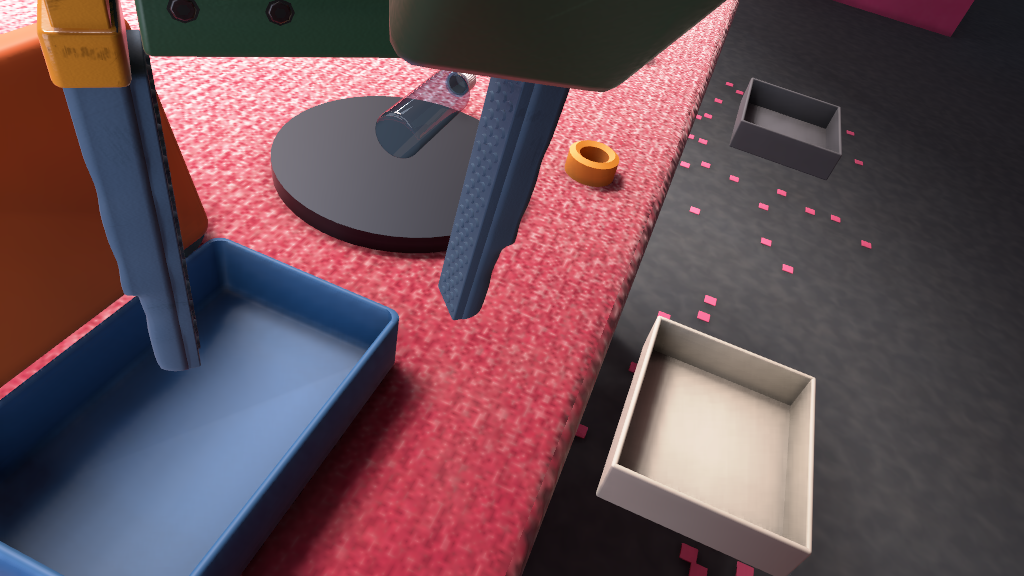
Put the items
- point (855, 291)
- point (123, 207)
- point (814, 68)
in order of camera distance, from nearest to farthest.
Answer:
point (123, 207), point (855, 291), point (814, 68)

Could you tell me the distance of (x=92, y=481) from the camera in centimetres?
29.1

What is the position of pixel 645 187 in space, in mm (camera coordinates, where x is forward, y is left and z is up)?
(568, -117, 88)

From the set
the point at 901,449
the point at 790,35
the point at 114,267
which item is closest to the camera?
the point at 114,267

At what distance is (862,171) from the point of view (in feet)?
7.698

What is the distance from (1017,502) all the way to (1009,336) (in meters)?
0.610

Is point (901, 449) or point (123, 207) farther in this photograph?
point (901, 449)

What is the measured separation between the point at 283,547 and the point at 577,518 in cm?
92.7

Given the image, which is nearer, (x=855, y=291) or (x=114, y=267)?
(x=114, y=267)

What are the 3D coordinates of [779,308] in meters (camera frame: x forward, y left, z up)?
(1.680, -0.691, -0.053)

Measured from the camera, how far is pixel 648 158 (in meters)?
0.606

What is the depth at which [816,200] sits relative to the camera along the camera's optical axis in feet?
6.983

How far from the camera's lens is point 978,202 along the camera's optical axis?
2340mm

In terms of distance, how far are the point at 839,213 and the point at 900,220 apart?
0.741 feet

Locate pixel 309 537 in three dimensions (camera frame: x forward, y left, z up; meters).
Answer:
(0.295, 0.092, -0.113)

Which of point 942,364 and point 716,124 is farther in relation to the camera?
point 716,124

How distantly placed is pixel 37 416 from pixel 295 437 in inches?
4.37

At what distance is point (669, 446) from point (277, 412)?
8.39 inches

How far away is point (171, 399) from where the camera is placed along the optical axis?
0.328m

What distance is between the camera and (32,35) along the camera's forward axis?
26.4 cm

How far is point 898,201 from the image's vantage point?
2.230m

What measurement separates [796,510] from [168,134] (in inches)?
14.64

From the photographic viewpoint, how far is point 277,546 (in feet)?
0.949
